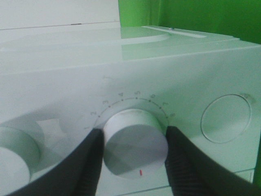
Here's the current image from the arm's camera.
1. Tell me the horizontal and vertical moves to align the end effector with the round recessed button near (226, 119). Measure in mm. Digits only. Positive means right and up.
+62, +8
2. Are my fingertips within 23mm of the timer knob near (132, 152)?
Yes
3. tcp to the round recessed button near (226, 119) along the approach axis, how far
Measure in mm. Digits only.
14
